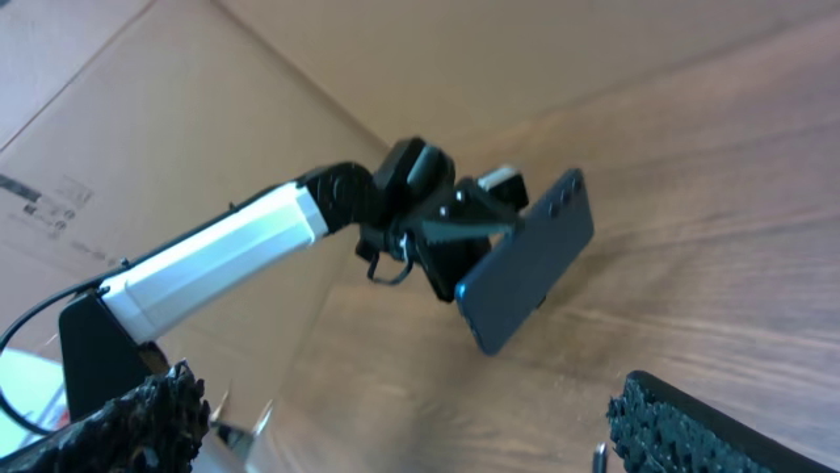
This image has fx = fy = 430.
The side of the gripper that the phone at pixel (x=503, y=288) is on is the right.
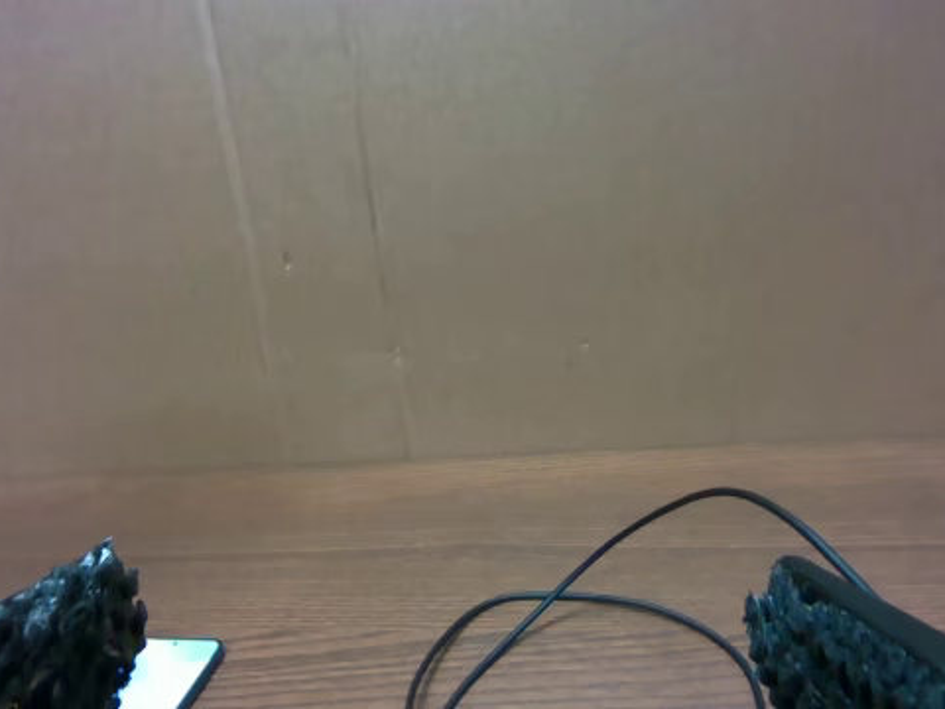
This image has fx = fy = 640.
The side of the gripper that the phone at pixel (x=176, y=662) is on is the left.
